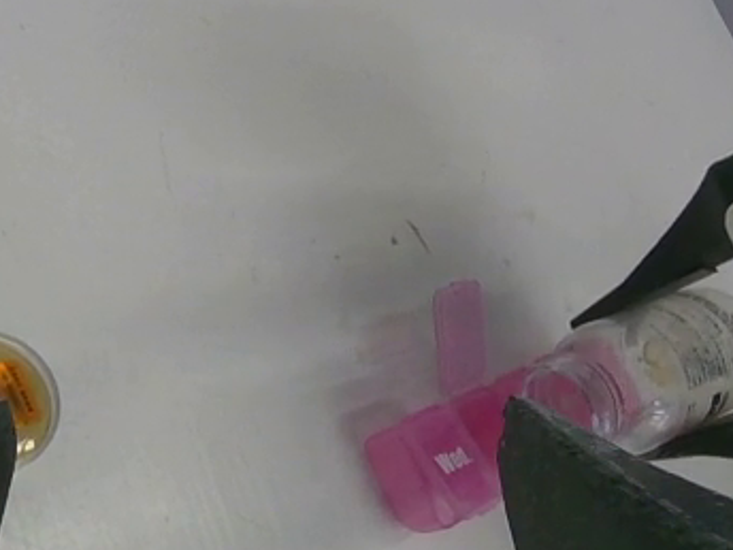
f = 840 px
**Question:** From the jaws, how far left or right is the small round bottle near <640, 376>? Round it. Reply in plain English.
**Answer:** To line the gripper up with the small round bottle near <640, 376>, it needs to move 14 cm to the right.

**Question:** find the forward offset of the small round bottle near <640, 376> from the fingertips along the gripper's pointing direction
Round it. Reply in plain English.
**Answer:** The fingertips would draw level with the small round bottle near <640, 376> after a forward move of 10 cm.

